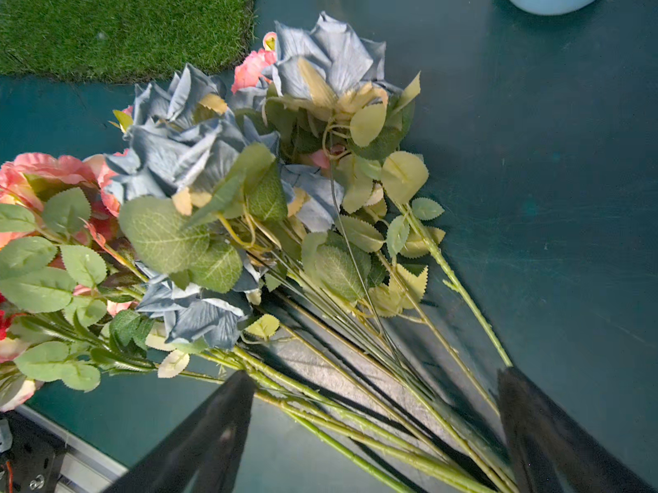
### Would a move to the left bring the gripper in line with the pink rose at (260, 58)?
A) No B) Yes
B)

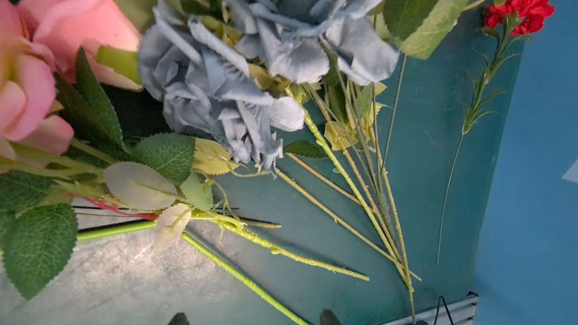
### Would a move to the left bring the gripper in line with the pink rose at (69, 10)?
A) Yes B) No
A)

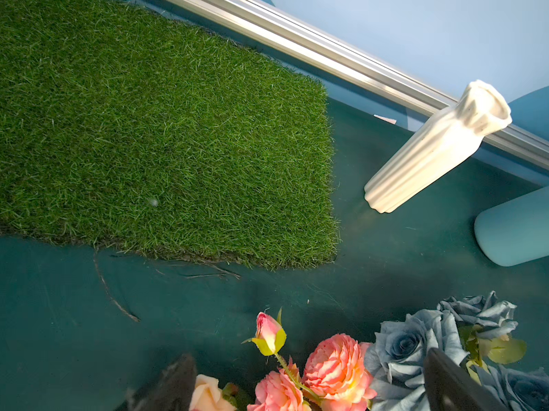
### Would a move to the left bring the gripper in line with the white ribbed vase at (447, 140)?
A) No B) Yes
A)

